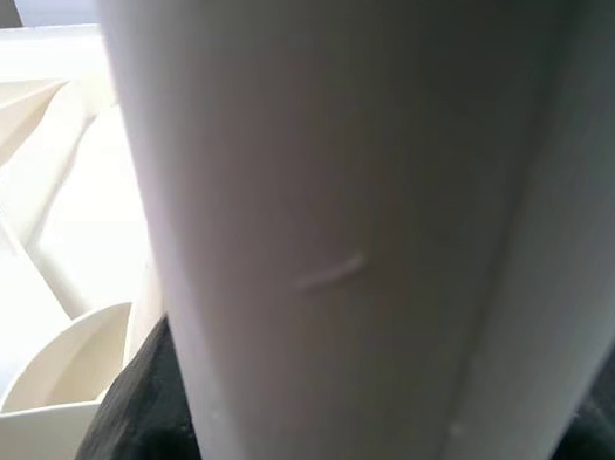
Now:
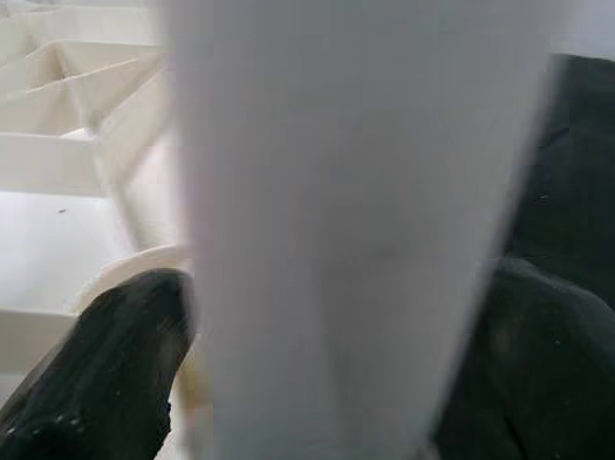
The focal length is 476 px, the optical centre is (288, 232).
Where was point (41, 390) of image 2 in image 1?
on the gripper
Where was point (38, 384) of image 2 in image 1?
on the gripper
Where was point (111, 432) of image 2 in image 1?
on the gripper
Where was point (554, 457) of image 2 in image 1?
on the gripper
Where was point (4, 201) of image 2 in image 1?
out of view
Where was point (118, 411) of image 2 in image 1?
on the gripper
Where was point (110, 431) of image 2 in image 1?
on the gripper
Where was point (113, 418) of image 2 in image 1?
on the gripper
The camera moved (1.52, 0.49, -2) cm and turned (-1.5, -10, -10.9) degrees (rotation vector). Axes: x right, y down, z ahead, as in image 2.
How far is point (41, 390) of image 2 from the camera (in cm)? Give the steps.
Match in image 1: it moves with the camera, so can't triangulate
Depth ≈ 5.9 cm
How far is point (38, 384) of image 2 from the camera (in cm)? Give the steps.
Match in image 1: it moves with the camera, so can't triangulate
Depth ≈ 6.0 cm
